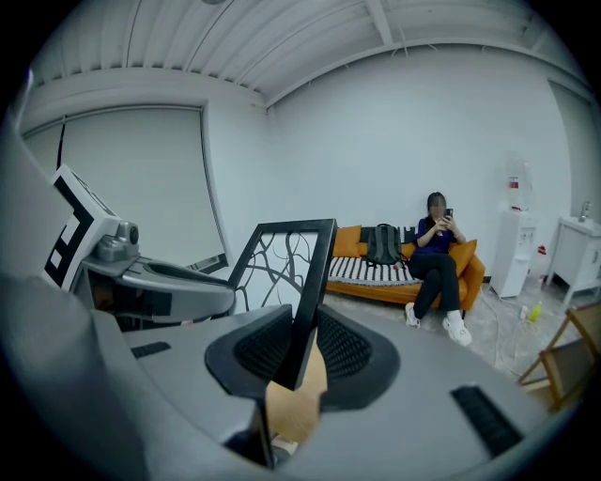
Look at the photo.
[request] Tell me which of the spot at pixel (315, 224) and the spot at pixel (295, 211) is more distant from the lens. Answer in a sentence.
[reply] Out of the spot at pixel (315, 224) and the spot at pixel (295, 211), the one further from the camera is the spot at pixel (295, 211).
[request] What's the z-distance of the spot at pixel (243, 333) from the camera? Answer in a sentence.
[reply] The camera sees the spot at pixel (243, 333) at a depth of 6.1 cm.
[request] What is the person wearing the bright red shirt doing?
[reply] The person's shirt is actually dark blue, and they are sitting and holding up a phone.
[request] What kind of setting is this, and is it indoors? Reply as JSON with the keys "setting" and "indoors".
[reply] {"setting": "room with a seating area", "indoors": true}
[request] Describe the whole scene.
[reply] A wide, fisheye view shows a room with pale walls, where a gripper with dark jaws is in front of a black-framed panel with a branching pattern. Further back, a person sits on a couch beside a bag, holding up a phone. A water dispenser, a white cabinet and part of a wooden chair are on the right.
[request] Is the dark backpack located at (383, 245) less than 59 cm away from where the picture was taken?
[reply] No.
